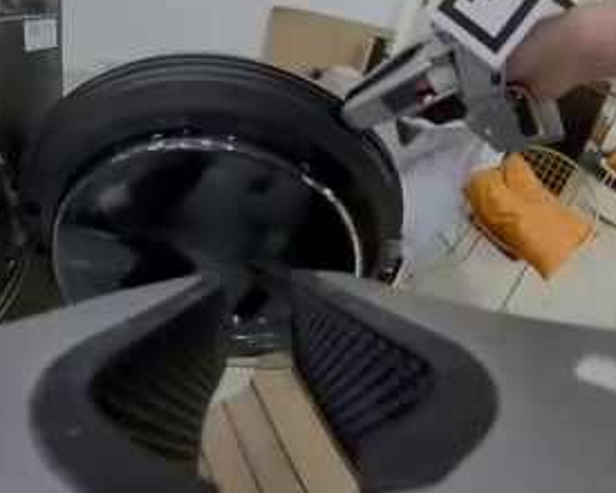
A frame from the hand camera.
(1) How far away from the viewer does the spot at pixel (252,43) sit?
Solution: roughly 98.4 cm
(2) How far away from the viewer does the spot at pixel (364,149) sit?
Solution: roughly 30.7 cm
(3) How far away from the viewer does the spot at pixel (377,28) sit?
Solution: roughly 117.8 cm
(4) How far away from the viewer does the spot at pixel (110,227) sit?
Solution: roughly 28.7 cm
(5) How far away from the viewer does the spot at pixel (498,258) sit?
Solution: roughly 197.9 cm
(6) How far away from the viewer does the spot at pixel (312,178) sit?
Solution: roughly 30.3 cm
